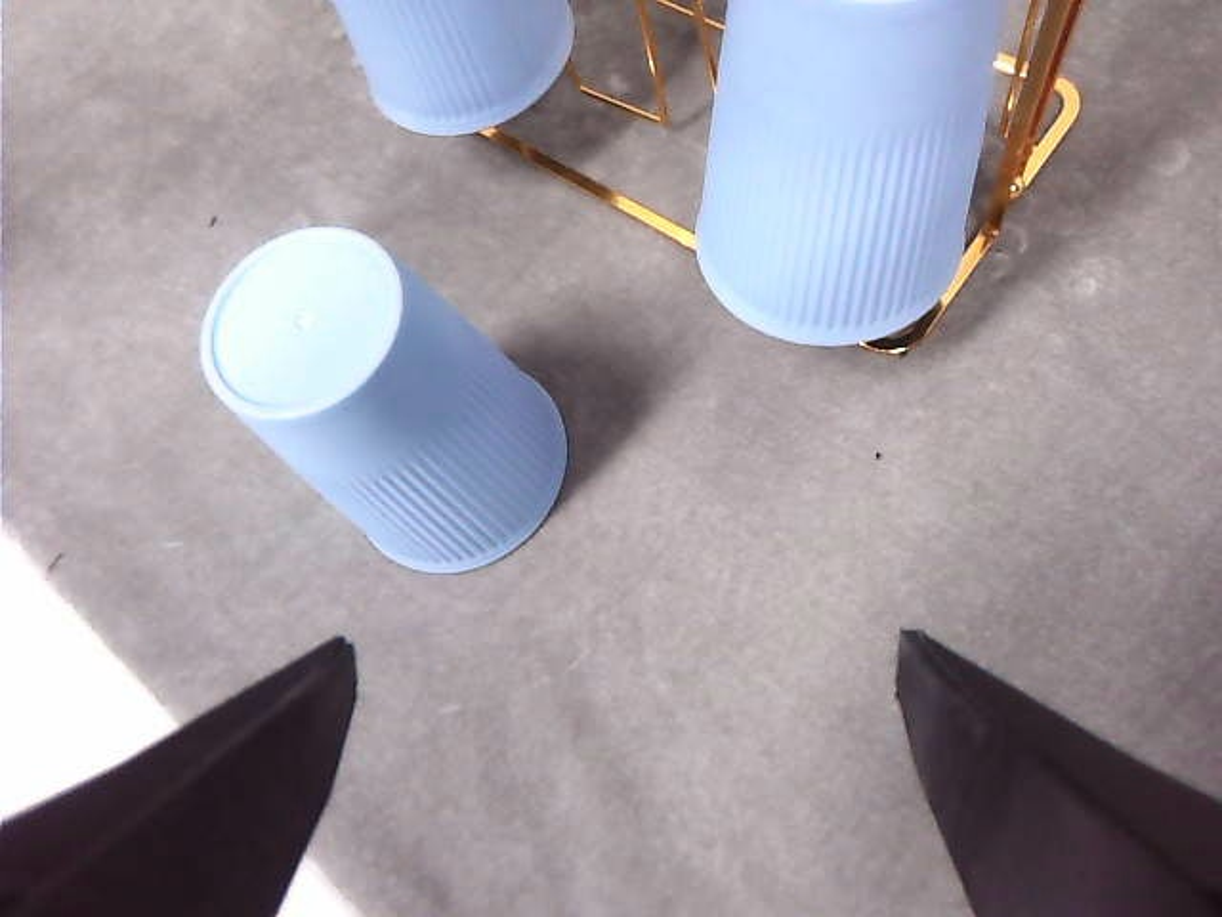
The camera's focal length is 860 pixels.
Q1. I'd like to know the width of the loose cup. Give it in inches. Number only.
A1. 2.6

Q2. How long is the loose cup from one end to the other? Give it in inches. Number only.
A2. 4.9

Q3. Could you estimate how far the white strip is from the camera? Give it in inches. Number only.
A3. 12.4

